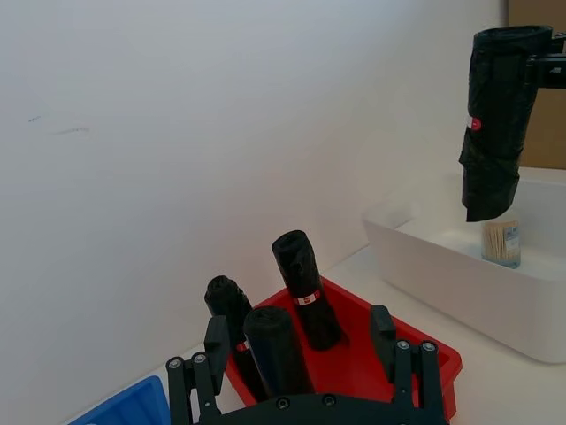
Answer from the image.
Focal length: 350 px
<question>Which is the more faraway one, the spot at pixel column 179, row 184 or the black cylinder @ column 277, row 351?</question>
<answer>the spot at pixel column 179, row 184</answer>
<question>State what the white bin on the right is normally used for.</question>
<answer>Holding or storing items</answer>
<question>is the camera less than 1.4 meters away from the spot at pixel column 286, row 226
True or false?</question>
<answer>true</answer>
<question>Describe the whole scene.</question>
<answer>A dark gripper reaches over a red bin holding three black rolls with red labels visible on some of them, set against a plain white wall. To the right, another black roll is held up above a white bin that contains a small clear container of thin sticks. Part of a blue bin shows at the lower left, and a brown surface is visible at the upper right.</answer>
